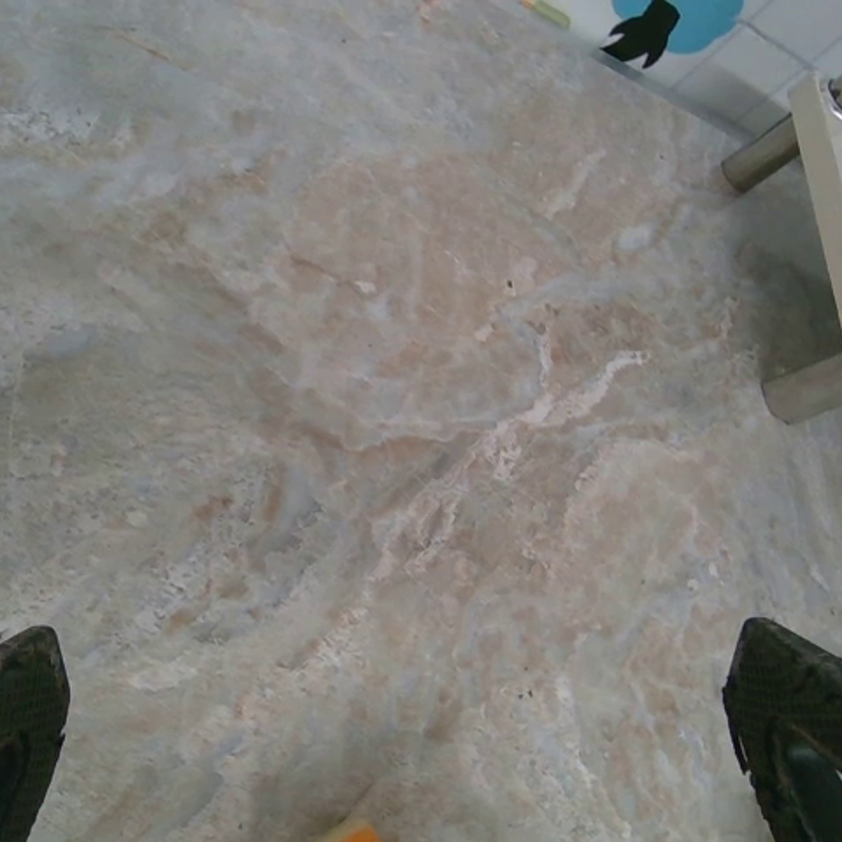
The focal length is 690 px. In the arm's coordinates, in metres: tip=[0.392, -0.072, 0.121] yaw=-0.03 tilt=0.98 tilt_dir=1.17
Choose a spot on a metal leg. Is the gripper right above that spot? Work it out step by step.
Metal leg: at (820, 386)
Where the gripper would land: (199, 691)
Offset right in the picture ≈ 0.281 m
Offset up in the picture ≈ 0.140 m
Picture right, in the arm's axes = (cos(yaw), sin(yaw)) = (cos(-0.03), sin(-0.03)) = (1.000, -0.030)
Picture up, in the arm's axes = (-sin(yaw), cos(yaw)) = (0.030, 1.000)
Move = offset right × picture right + offset up × picture up = 0.281 × (1.000, -0.030) + 0.140 × (0.030, 1.000) = (0.285, 0.132) m
Goal = tip + move = (0.392, -0.072) + (0.285, 0.132) = (0.677, 0.060) m
Distance to move = √(0.285² + 0.132²) = 0.314 m
Lined up (within 0.02 m)? 0.314 ≥ 0.02, so no
